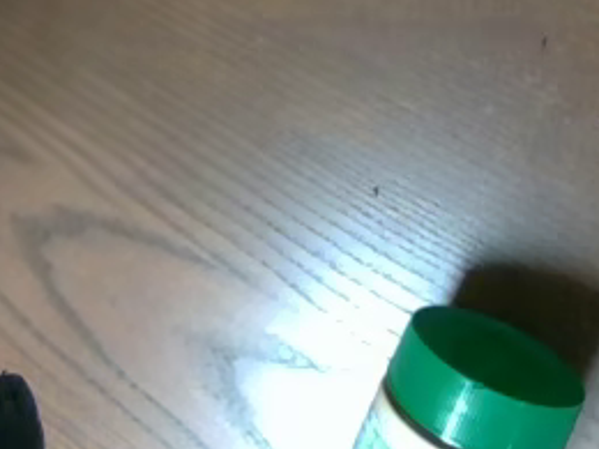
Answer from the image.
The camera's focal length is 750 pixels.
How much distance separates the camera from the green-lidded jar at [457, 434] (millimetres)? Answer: 234
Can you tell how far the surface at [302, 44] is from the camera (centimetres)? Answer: 31.0
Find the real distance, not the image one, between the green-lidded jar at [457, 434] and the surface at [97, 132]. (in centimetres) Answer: 21.6
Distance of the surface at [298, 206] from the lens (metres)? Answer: 0.320
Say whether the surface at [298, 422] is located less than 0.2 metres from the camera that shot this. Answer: No.
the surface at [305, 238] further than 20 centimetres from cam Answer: Yes.
